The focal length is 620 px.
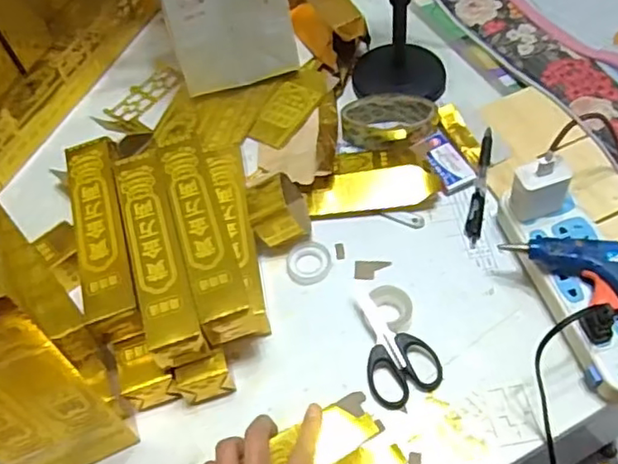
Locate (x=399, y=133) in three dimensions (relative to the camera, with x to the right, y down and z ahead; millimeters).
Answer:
(95, -103, 647)

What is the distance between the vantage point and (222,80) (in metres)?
0.719

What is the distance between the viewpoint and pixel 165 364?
50.3 centimetres

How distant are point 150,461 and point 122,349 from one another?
95 mm

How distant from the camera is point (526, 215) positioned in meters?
0.565

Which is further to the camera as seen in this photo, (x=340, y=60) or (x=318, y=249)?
(x=340, y=60)

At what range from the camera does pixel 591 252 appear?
0.510 metres

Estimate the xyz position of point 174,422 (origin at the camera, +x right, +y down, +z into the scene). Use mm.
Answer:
(-115, 162, 529)

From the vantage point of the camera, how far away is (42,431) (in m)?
0.450

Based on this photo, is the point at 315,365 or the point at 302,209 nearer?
the point at 315,365

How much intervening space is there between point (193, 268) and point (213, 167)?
147 millimetres

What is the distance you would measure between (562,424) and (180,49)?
0.531 m

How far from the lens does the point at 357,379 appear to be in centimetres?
52.6

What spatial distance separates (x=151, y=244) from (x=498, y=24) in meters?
0.973

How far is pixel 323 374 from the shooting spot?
0.534 m

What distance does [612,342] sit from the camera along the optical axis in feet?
1.601

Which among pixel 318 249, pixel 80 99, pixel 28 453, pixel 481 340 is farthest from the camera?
pixel 80 99

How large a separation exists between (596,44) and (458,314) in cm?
86.6

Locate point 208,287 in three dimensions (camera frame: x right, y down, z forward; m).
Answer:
(-0.082, 0.045, 0.501)

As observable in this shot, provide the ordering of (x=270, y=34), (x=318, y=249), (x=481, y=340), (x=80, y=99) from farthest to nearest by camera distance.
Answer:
(x=80, y=99) → (x=270, y=34) → (x=318, y=249) → (x=481, y=340)

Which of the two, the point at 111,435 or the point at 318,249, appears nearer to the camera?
the point at 111,435

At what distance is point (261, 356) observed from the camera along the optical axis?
0.555 metres

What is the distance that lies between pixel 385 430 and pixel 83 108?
54.1 centimetres
